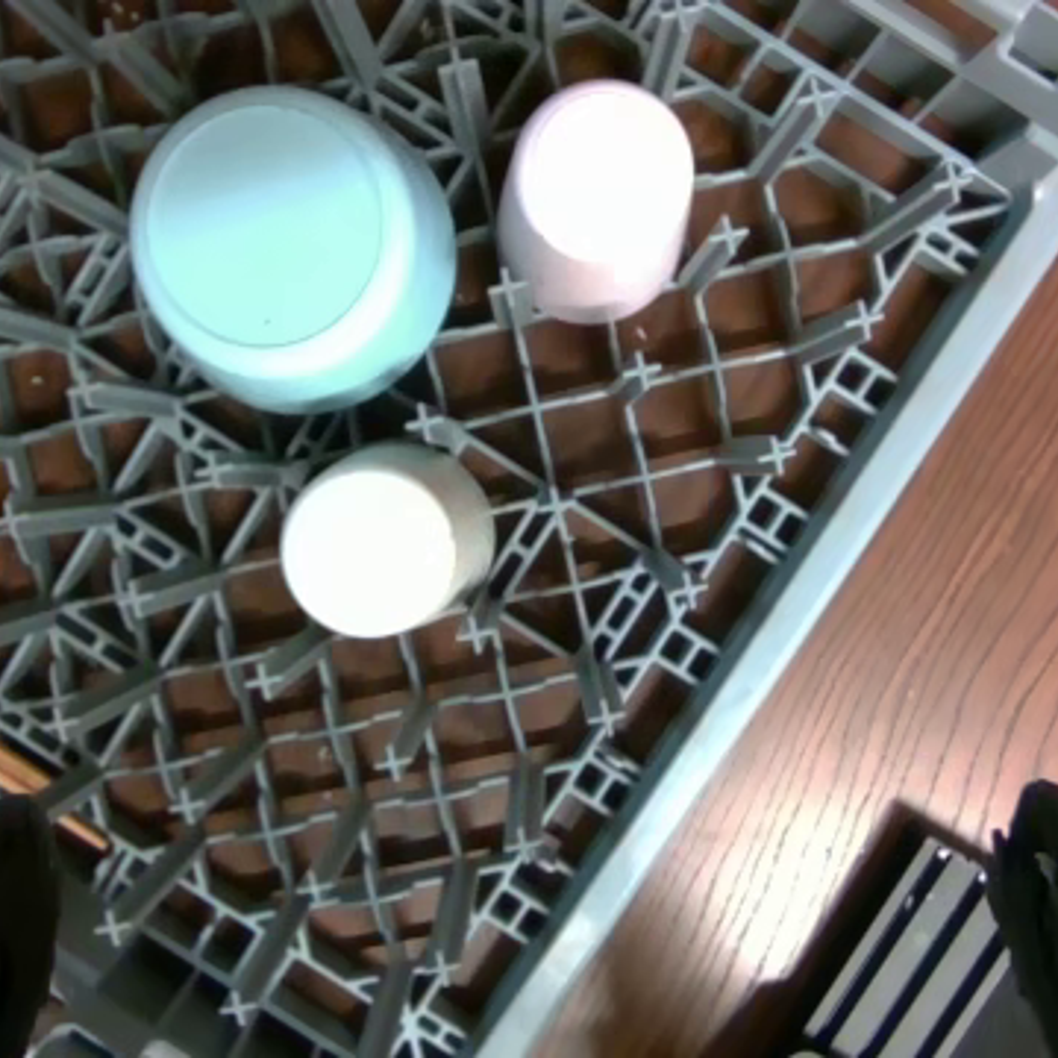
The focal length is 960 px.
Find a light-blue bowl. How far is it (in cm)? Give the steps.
Location: (289, 218)
Edge pixels: (174, 127), (409, 362)
Apparent size = sqrt((409 - 174)^2 + (362 - 127)^2) = 332 px
Actual size ≈ 11.2 cm
Distance = focal length * actual size / apparent size = 960 * 11.2 / 332 = 32.4 cm
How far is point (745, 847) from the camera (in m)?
0.43
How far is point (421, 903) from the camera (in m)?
0.42
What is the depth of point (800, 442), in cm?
40.3
